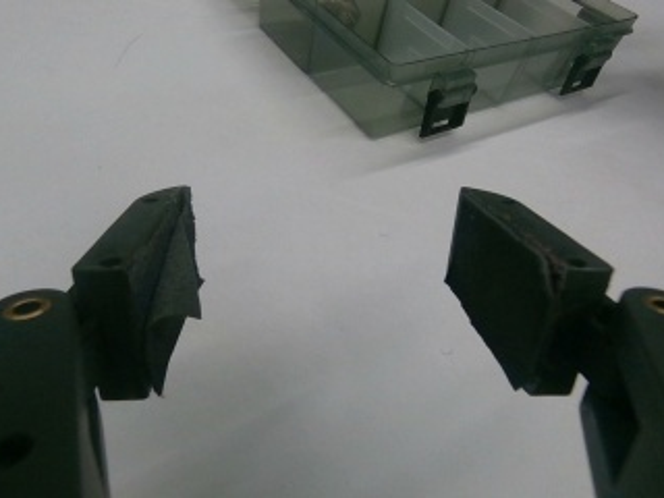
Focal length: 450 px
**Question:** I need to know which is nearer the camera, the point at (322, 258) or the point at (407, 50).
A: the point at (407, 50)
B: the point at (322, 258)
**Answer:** B

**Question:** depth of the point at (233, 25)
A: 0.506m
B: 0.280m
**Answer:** B

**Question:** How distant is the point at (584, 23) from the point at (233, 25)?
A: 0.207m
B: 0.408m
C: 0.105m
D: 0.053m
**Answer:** A

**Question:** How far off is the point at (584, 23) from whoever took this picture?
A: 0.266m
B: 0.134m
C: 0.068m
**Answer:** A

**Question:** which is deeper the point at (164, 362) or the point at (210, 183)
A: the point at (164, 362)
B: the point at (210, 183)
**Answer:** B

